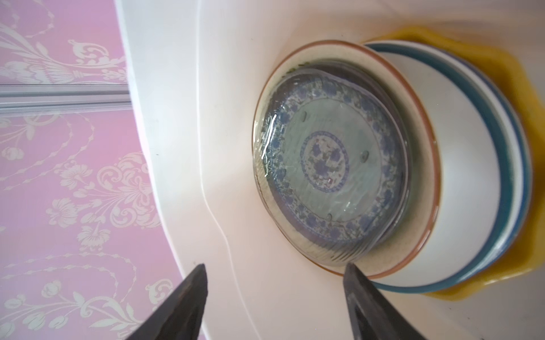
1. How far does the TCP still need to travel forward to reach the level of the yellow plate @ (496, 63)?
About 0.044 meters.
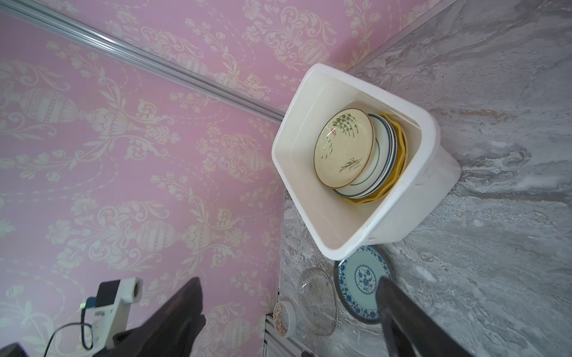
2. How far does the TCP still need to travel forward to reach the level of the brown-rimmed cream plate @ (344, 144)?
About 0.403 meters.
